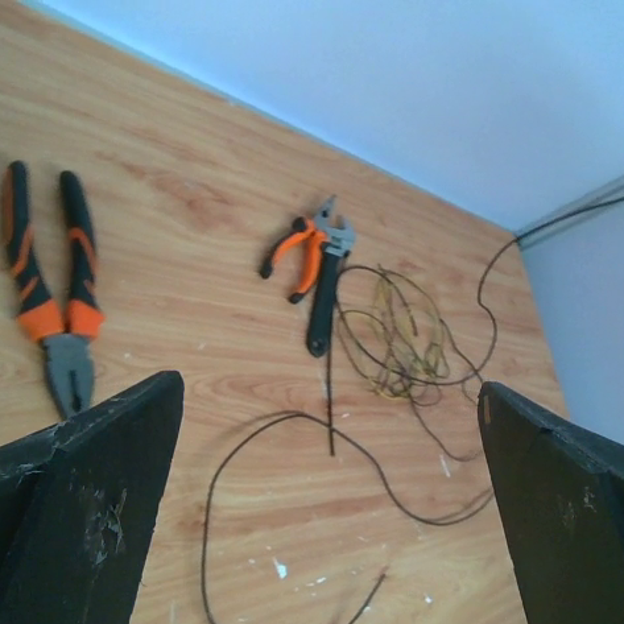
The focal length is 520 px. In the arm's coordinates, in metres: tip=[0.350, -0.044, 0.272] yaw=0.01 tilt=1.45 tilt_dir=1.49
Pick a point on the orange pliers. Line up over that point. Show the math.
Orange pliers: at (309, 230)
Spot straight below the gripper: (76, 512)
Error right in the picture ≈ 0.151 m
Error up in the picture ≈ 0.304 m
Picture right, in the arm's axes = (cos(yaw), sin(yaw)) = (cos(0.01), sin(0.01)) = (1.000, 0.010)
Picture up, in the arm's axes = (-sin(yaw), cos(yaw)) = (-0.010, 1.000)
Move = error right × picture right + error up × picture up = 0.151 × (1.000, 0.010) + 0.304 × (-0.010, 1.000) = (0.148, 0.306) m
New position = tip + move = (0.350, -0.044) + (0.148, 0.306) = (0.498, 0.262) m
Length of the move = √(0.148² + 0.306²) = 0.340 m
Lined up already (within 0.02 m)? 0.340 ≥ 0.02, so no
